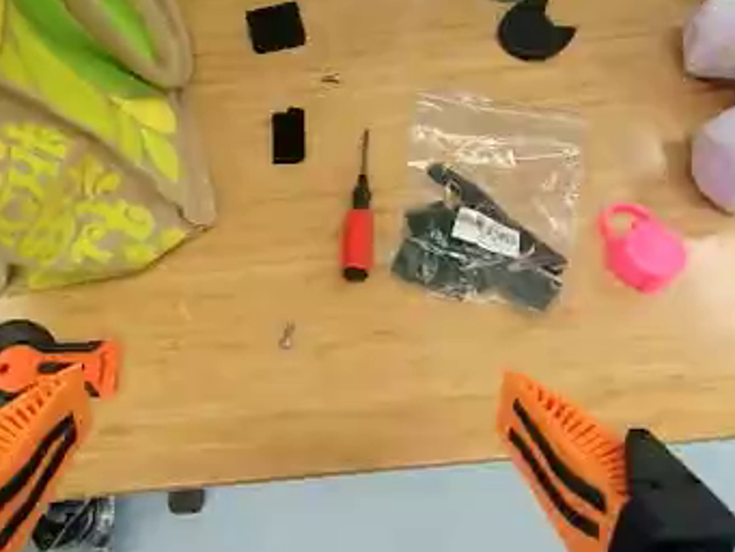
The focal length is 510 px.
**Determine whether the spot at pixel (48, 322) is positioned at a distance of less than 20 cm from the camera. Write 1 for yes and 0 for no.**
0

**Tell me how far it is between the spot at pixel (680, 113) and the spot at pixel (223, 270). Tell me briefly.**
Around 45.8 cm, point to point.

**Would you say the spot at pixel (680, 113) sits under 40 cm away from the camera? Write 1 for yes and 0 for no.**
0

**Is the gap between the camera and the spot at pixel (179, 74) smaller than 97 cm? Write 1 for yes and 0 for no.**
1

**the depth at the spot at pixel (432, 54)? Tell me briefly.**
Roughly 56.4 cm.

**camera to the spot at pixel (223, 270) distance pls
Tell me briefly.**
Maybe 44.0 cm.

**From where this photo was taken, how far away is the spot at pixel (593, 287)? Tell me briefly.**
Approximately 45.6 cm.

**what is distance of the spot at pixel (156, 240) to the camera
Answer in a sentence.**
It's 41.4 cm away.

